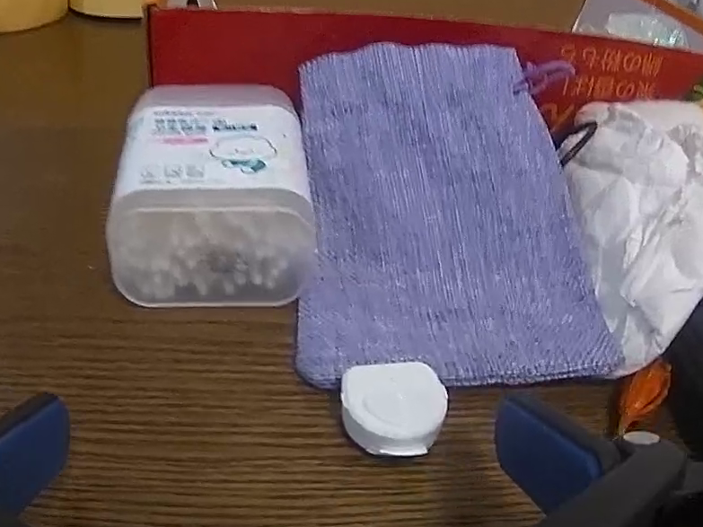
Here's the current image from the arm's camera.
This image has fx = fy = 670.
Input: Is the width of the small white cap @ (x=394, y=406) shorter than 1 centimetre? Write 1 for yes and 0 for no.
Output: 0
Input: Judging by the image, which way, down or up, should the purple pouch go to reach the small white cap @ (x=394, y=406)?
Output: down
